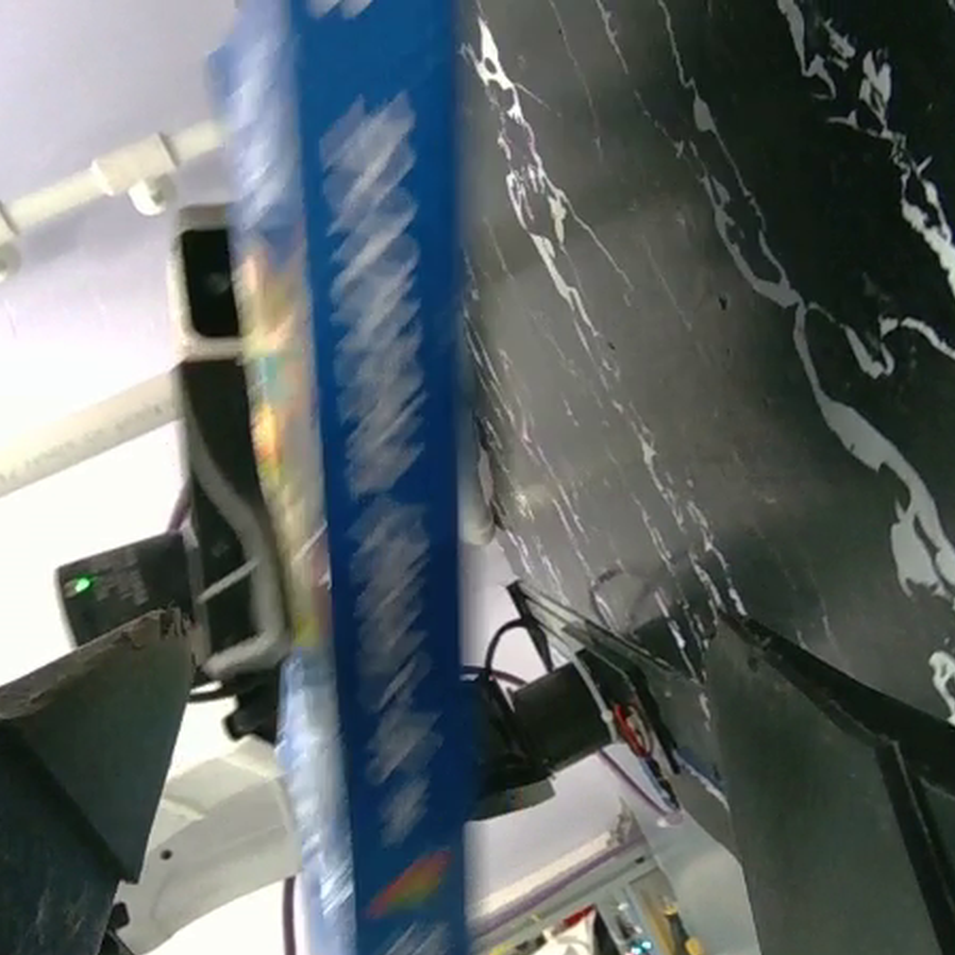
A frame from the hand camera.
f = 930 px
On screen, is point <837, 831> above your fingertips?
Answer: no
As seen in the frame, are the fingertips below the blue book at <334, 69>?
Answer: yes
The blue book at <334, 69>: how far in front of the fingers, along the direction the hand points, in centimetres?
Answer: 2.7 centimetres
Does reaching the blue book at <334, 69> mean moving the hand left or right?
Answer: left
